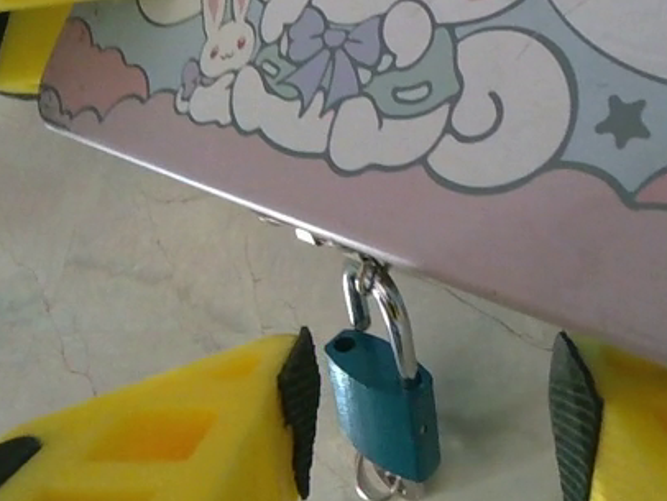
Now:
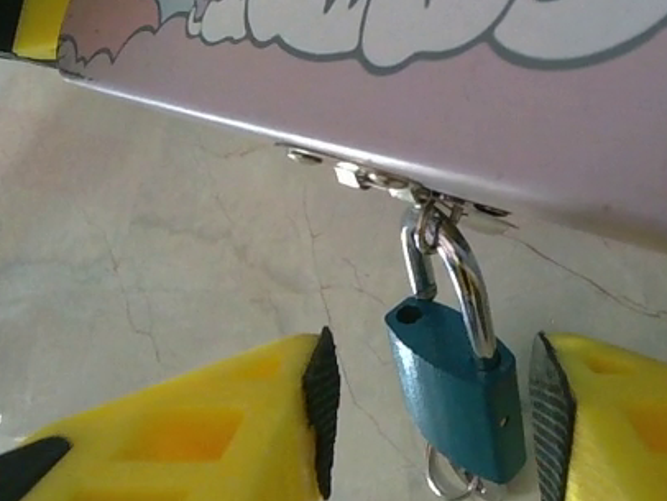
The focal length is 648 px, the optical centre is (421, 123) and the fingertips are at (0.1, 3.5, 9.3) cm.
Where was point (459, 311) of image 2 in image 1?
[388, 340]
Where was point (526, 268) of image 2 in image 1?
[448, 310]
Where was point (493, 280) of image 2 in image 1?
[419, 317]
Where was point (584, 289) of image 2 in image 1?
[494, 329]
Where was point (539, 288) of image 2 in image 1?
[458, 327]
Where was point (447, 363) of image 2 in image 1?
[378, 383]
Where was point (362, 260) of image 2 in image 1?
[302, 303]
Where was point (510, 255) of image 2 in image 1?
[435, 298]
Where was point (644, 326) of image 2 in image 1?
[542, 358]
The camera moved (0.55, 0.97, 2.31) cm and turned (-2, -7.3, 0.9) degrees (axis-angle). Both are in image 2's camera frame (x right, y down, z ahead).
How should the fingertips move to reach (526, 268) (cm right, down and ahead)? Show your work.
In image 1: (448, 310)
Lens distortion: small
Corrected for the turn = (448, 310) rotated by (2, 7.3, -0.9) degrees = (534, 287)
Disparity in y = 287 - 268 = 19 px
Pixels from centre = 287 - 123 = 164 px
Depth = (focal length * move down - pixels from centre * move ahead) / disparity = (648 * 0.97 - 164 * 2.31) / 19 = (628.56 - 378.84) / 19 = 249.72 / 19 = 13.1 cm
Right of the camera = (x - centre x) * depth / focal length = (526 - 421) * 13.1 / 648 = 2.1 cm
Down from the camera = (y - centre y) * depth / focal length = (268 - 123) * 13.1 / 648 = 2.9 cm
Offset = (right, down, depth) - fingertips = (2.1, 2.9, 13.1) - (0.1, 3.5, 9.3) = (2.0, -0.6, 3.8) cm
Between the fingers? no
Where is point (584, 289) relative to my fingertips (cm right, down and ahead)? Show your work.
In image 1: (494, 329)
Lens distortion: small
Corrected for the turn = (494, 329) rotated by (2, 7.3, -0.9) degrees = (581, 307)
Disparity in y = 307 - 289 = 18 px
Pixels from centre = 307 - 123 = 184 px
Depth = (focal length * move down - pixels from centre * move ahead) / disparity = (648 * 0.97 - 184 * 2.31) / 18 = (628.56 - 425.04) / 18 = 203.52 / 18 = 11.3 cm
Right of the camera = (x - centre x) * depth / focal length = (584 - 421) * 11.3 / 648 = 2.8 cm
Down from the camera = (y - centre y) * depth / focal length = (289 - 123) * 11.3 / 648 = 2.9 cm
Offset = (right, down, depth) - fingertips = (2.8, 2.9, 11.3) - (0.1, 3.5, 9.3) = (2.7, -0.6, 2.0) cm
Between the fingers? no
